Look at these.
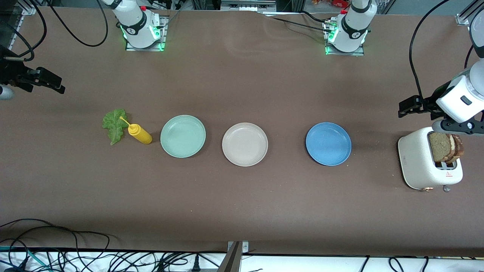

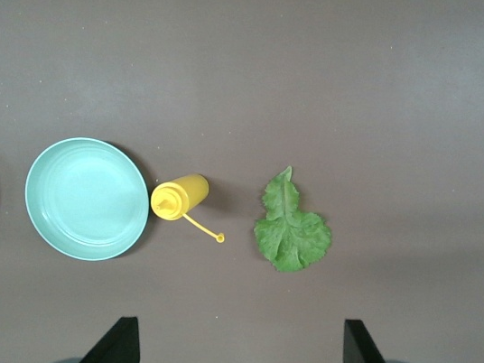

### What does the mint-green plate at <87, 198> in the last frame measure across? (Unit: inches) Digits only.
7.9

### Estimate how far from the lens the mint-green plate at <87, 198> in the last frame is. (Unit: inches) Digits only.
22.3

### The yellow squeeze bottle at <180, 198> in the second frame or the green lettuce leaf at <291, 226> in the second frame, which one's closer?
yellow squeeze bottle

